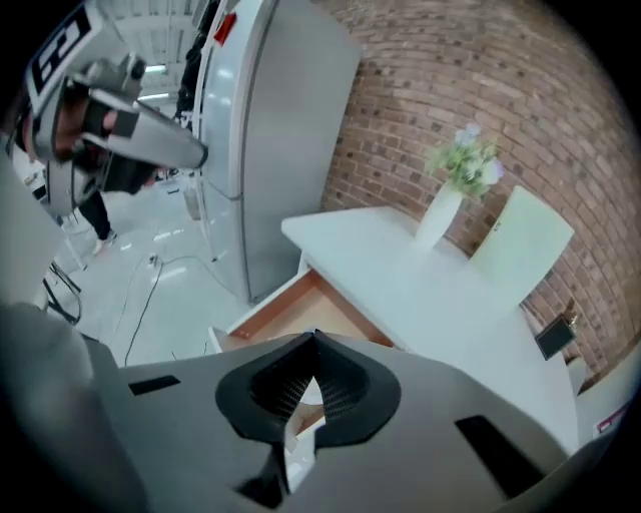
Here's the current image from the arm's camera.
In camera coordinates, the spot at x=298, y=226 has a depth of 12 inches.
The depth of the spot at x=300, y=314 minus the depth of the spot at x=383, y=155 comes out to -7 inches.
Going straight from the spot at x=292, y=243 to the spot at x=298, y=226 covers 25 inches.
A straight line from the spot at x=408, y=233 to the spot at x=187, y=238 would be 69 inches long.
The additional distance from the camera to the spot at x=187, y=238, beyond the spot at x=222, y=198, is 27 inches.
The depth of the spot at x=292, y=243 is 37 inches.
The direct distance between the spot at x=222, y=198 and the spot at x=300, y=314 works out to 21 inches.
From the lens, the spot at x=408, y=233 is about 17 inches away.
